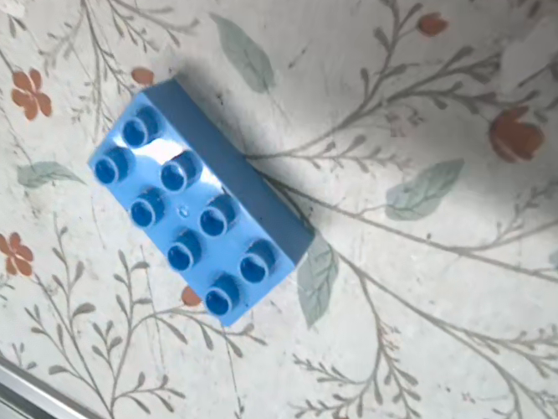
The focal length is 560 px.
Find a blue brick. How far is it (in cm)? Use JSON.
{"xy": [228, 235], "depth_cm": 15.7}
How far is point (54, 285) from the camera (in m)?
0.22
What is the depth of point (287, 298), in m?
0.18
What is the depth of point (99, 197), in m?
0.20
